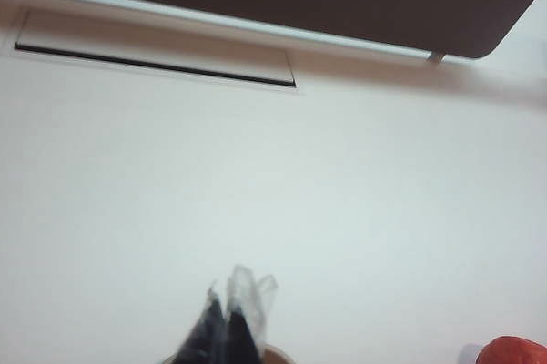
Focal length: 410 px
Measured at the fingertips, my distance to the wrinkled reddish-orange fruit @ column 505, row 352 is 35.4 centimetres.
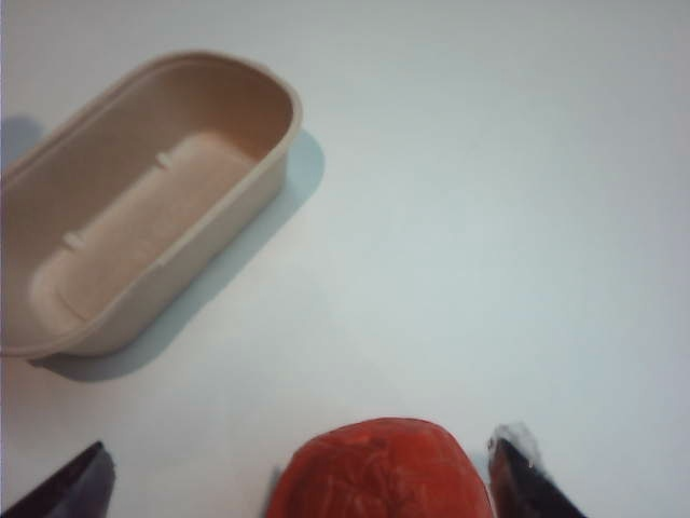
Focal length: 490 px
Measured at the fingertips, my distance to the beige moulded-pulp lunchbox @ column 123, row 204 is 24.4 centimetres.
